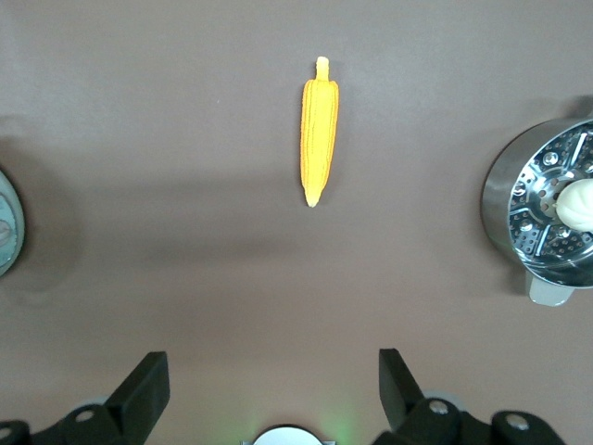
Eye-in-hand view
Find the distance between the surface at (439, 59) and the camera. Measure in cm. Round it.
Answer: 51 centimeters, roughly.
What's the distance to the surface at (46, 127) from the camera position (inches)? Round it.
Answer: The surface at (46, 127) sits about 21 inches away.
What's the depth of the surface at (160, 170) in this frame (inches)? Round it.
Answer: 22 inches, roughly.
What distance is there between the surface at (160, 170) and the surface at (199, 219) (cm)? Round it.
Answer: Around 10 centimeters.
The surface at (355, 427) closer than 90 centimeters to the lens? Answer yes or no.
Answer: yes
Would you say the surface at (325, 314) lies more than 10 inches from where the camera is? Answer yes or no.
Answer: yes
